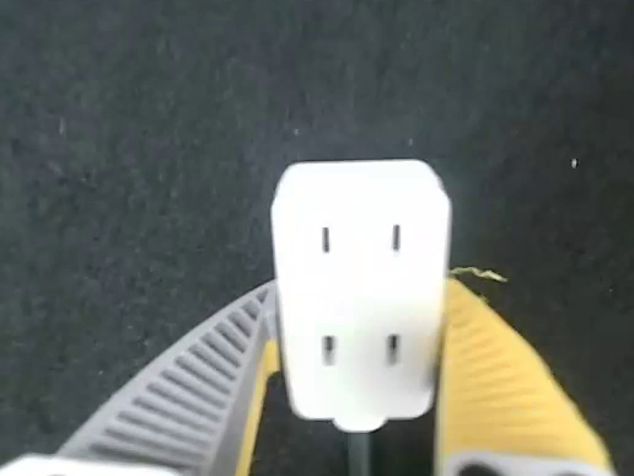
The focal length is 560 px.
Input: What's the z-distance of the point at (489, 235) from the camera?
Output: 109 millimetres
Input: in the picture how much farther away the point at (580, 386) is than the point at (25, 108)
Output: 28 millimetres
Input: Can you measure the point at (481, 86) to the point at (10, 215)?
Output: 88 millimetres
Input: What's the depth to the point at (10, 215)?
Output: 101 millimetres
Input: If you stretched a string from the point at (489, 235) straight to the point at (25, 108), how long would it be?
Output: 87 millimetres
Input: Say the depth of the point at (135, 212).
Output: 103 millimetres
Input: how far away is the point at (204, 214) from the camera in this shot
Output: 104 millimetres
